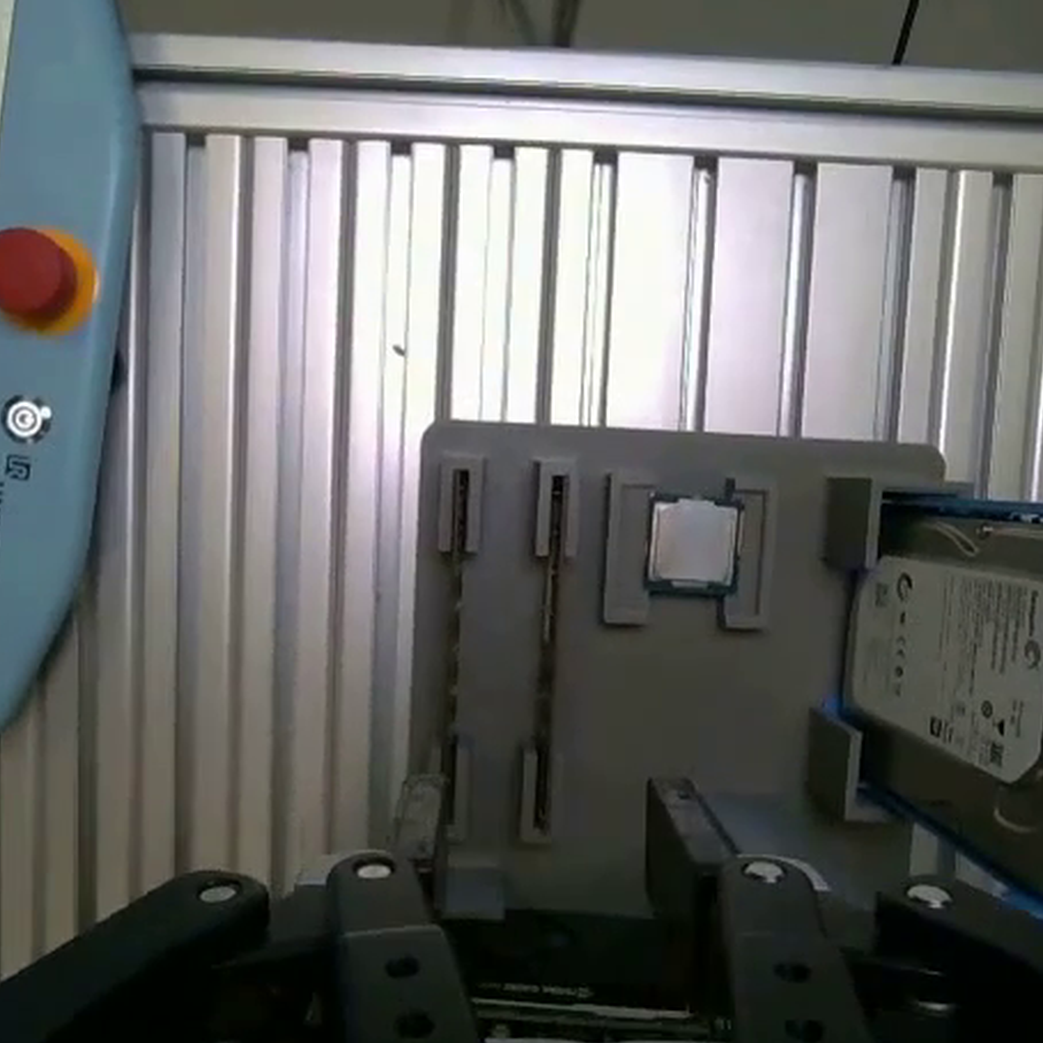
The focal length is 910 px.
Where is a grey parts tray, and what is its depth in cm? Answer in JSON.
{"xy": [632, 609], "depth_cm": 35.0}
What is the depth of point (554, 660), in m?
0.36
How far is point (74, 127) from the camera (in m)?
0.32
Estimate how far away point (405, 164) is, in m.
0.35
